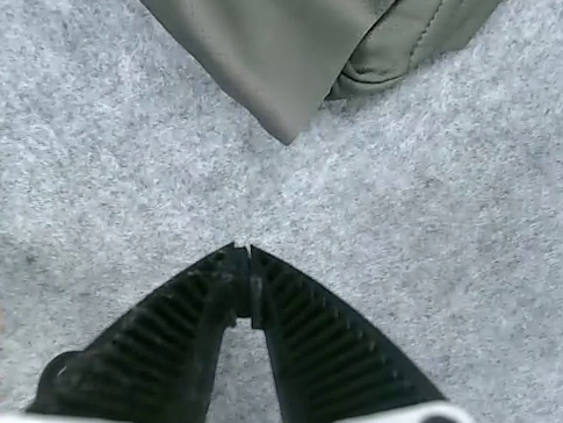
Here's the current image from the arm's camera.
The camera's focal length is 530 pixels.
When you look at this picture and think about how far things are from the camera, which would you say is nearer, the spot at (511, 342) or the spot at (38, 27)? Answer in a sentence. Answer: That would be the spot at (38, 27).
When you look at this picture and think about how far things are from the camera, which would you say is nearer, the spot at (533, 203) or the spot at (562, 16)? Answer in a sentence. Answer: That would be the spot at (562, 16).
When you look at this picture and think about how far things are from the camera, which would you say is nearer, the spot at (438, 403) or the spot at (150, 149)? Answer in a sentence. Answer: That would be the spot at (438, 403).
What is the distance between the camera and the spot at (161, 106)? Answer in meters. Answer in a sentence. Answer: It's about 0.19 metres away.
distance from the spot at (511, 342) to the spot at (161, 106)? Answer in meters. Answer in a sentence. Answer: My estimate is 0.19 metres.
